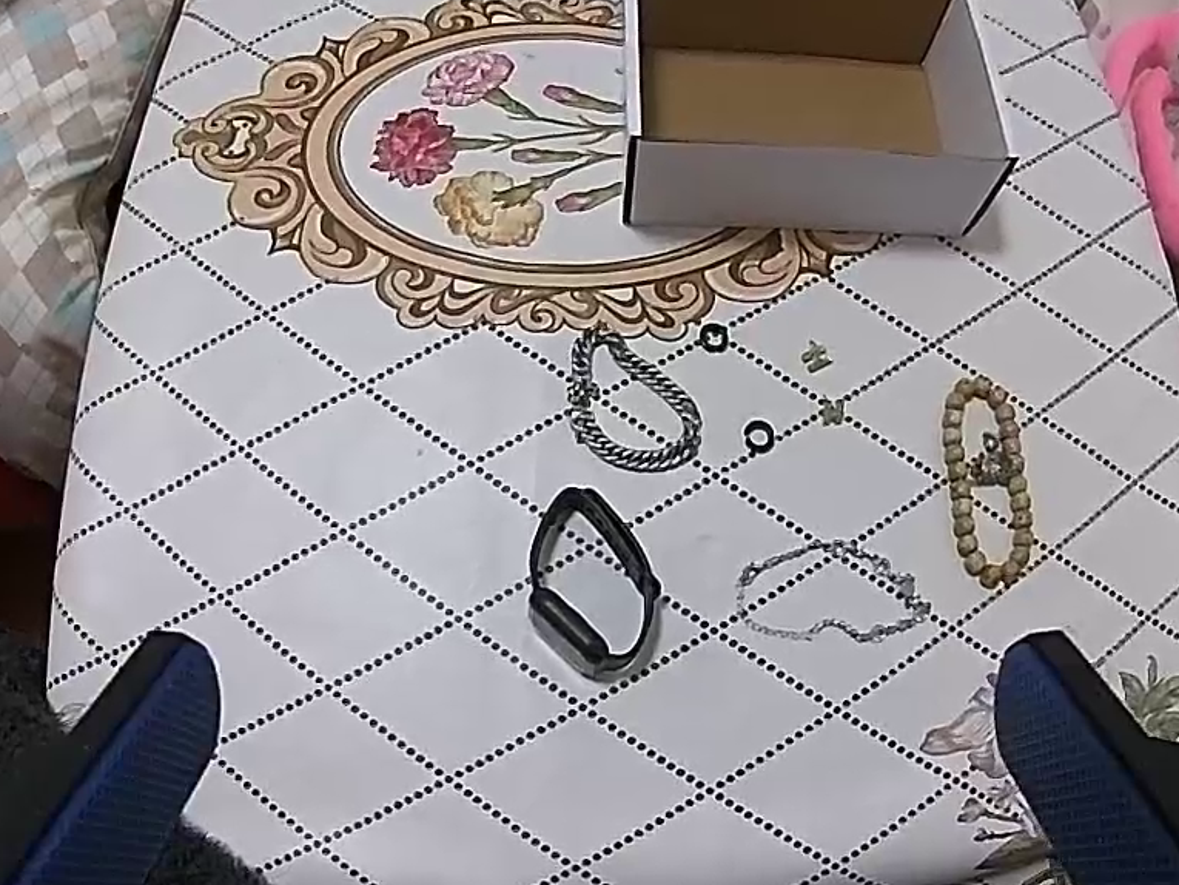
Input: If you guide a person facing the camera toward the cardboard box at pixel column 826, row 96 by clock directions, with 12 straight ahead, is it closer to 9 o'clock or 3 o'clock?
Output: 9 o'clock
Input: Tapping the cardboard box at pixel column 826, row 96 on its left edge sends it which way, away from the centre or toward the centre of the image?
Output: away from the centre
